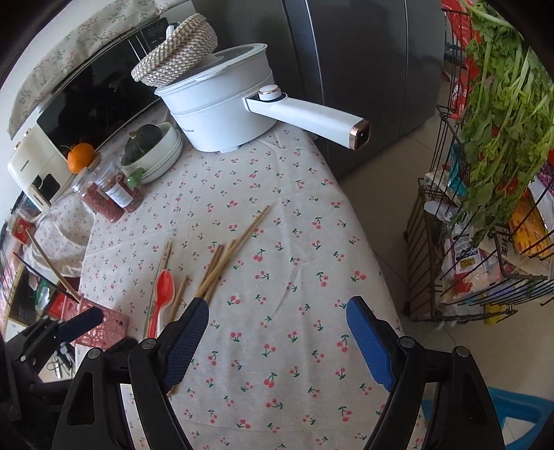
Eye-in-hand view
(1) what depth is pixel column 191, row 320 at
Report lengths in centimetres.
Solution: Estimated at 9.1 centimetres.
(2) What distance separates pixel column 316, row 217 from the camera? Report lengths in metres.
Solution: Roughly 0.283 metres from the viewpoint.
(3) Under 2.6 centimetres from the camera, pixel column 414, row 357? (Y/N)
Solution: N.
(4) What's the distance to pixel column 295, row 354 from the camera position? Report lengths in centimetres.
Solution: The depth is 20.5 centimetres.
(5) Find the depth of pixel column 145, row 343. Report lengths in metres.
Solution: The camera is 0.068 metres from pixel column 145, row 343.
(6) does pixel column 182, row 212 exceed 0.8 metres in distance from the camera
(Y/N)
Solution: N.
